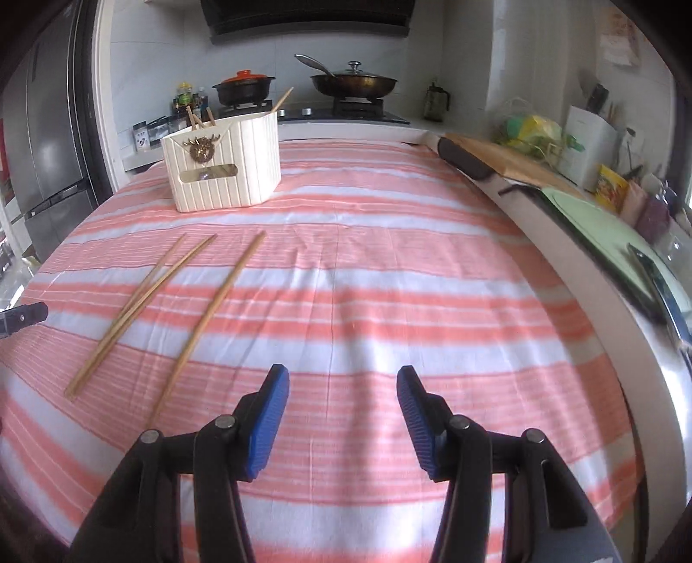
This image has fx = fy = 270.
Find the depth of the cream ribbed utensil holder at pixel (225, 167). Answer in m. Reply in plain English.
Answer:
0.301 metres or so.
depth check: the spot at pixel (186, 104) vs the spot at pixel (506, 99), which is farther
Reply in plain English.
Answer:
The spot at pixel (186, 104), I'd say.
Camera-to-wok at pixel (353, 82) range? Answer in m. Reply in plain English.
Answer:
Its depth is about 0.671 metres.
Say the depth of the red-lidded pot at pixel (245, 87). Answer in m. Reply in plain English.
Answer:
Close to 0.693 metres.
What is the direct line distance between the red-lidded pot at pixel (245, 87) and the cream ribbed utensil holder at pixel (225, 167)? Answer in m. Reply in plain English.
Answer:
Around 0.742 metres.
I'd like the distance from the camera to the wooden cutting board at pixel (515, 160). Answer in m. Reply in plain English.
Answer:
About 0.393 metres from the camera.
